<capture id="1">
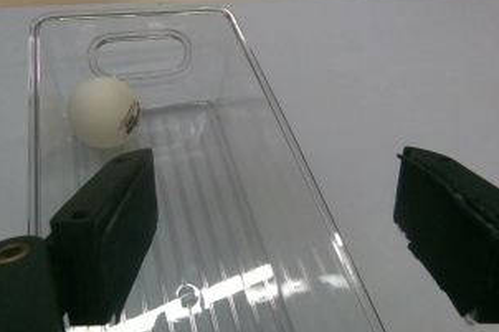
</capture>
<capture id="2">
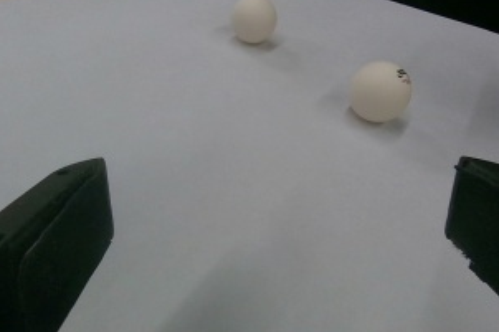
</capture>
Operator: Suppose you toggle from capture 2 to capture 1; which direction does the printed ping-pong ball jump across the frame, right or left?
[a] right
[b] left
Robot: b
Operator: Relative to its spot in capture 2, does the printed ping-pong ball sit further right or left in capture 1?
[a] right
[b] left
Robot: b
